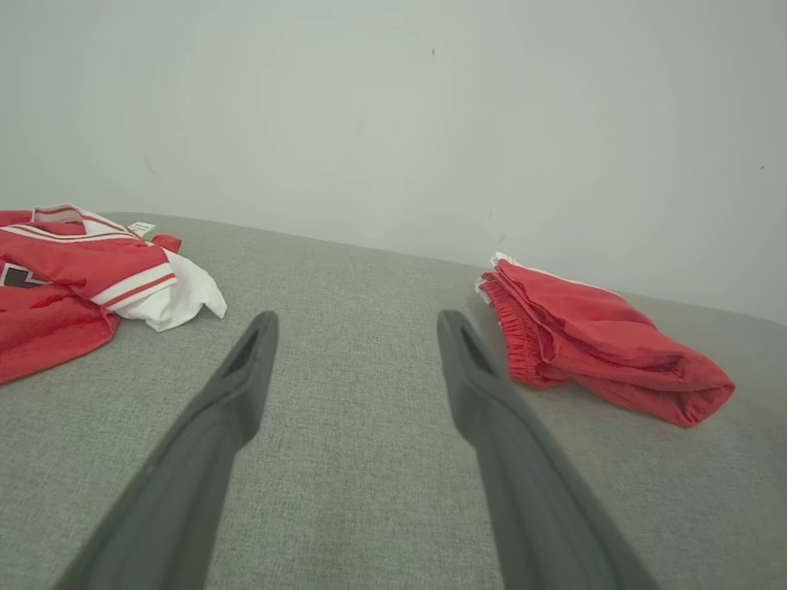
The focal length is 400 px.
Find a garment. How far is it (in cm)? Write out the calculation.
Pixel: (584, 338)
Opposite edges: (497, 313), (730, 394)
Size in the image = √((730 - 497)² + (394 - 313)²) = 247 px
Actual size ≈ 17.0 cm
Distance = focal length × actual size / size in the image = 400 × 17.0 / 247 = 27.5 cm
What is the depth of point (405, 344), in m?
0.308
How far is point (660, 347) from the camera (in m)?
0.268
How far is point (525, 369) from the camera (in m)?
0.276
